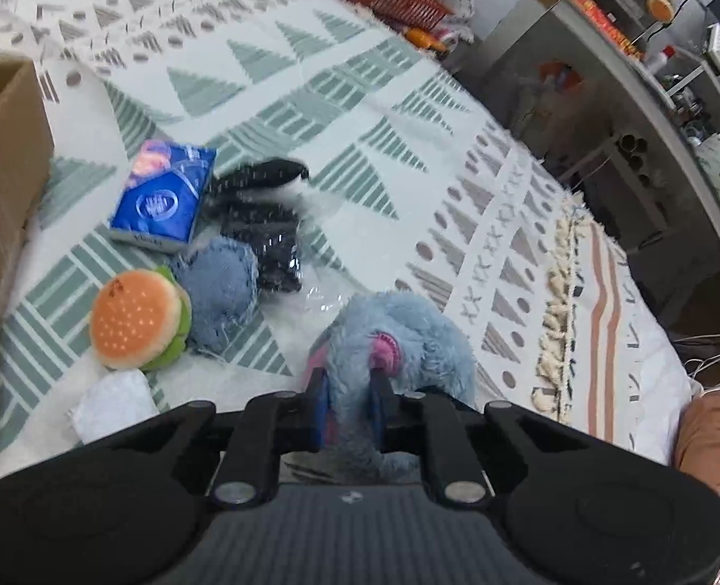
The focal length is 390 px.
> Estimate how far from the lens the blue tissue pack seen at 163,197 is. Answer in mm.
206mm.
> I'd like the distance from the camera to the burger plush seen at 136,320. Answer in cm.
16.4cm.
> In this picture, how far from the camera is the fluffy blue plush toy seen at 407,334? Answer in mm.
151mm.
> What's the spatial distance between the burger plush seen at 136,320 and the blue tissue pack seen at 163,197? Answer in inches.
3.2in.
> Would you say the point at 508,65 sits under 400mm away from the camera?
No.
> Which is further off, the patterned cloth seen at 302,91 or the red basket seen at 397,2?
The red basket.
